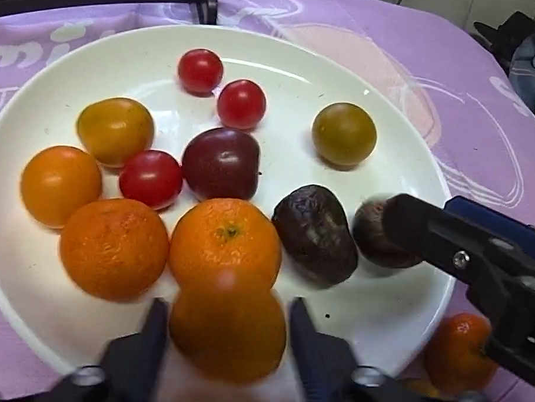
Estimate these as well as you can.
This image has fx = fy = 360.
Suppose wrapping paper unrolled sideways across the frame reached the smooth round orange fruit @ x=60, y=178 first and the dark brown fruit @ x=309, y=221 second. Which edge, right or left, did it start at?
left
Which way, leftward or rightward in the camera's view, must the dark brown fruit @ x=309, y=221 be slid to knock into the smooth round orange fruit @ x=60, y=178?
leftward
